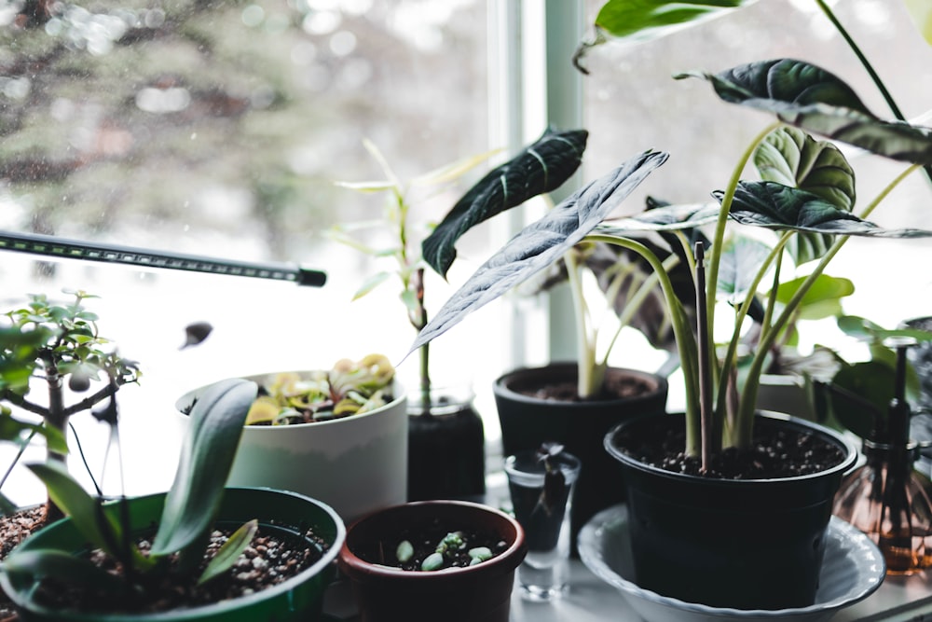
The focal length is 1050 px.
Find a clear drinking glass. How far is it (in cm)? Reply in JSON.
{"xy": [542, 519], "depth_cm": 63.6}
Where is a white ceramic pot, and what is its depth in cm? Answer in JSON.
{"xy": [328, 458], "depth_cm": 58.7}
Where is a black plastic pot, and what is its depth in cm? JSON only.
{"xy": [728, 527], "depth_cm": 55.4}
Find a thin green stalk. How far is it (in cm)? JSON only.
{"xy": [788, 311], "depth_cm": 58.6}
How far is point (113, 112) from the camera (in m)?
0.689
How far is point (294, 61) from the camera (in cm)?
75.3
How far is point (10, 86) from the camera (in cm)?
65.0
